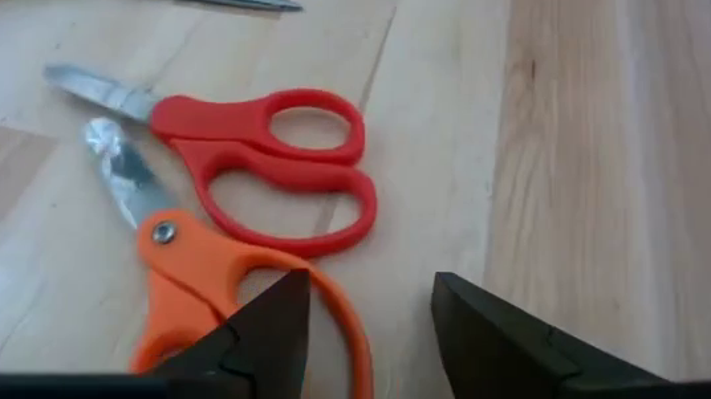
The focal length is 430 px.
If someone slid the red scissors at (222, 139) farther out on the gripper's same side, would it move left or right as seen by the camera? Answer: Left.
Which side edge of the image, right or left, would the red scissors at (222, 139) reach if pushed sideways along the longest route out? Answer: Right.
